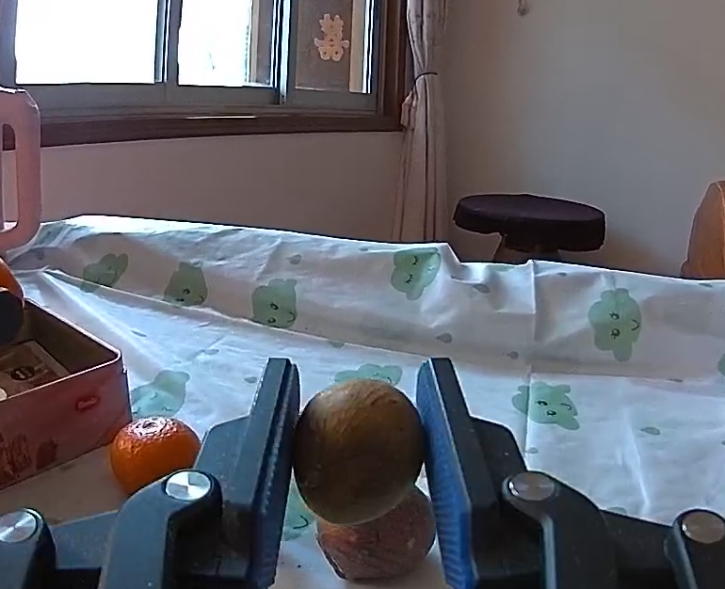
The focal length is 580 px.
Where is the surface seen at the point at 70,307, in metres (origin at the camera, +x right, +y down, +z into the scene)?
(-0.263, 0.017, 0.477)

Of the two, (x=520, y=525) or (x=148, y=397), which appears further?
(x=148, y=397)

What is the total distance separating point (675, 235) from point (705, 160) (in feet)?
1.137

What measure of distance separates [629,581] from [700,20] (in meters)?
2.562

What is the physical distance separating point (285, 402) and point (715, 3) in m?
2.571

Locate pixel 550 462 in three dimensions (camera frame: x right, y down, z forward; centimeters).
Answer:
(10.5, 9.7, 30.7)

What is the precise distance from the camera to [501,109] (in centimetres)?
249.9

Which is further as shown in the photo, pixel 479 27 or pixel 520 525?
pixel 479 27

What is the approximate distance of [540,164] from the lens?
2.459m

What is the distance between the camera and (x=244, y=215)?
6.013 ft

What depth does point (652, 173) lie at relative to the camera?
2196 mm

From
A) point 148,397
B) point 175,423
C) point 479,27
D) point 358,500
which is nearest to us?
point 358,500

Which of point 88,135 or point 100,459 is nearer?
point 100,459

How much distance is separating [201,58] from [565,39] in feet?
5.172

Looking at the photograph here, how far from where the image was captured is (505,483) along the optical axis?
83 mm

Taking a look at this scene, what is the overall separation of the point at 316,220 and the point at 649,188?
4.608 feet

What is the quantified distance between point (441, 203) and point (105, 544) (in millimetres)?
2570

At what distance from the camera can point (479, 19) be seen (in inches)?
96.30

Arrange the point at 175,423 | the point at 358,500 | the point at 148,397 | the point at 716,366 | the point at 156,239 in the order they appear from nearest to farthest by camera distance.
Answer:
the point at 358,500 < the point at 175,423 < the point at 148,397 < the point at 716,366 < the point at 156,239

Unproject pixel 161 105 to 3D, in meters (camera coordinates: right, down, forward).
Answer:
(-0.587, -0.539, 1.545)

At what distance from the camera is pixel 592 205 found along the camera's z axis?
2.373 m

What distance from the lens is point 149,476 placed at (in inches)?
9.91

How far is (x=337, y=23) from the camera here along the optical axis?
2.197 meters
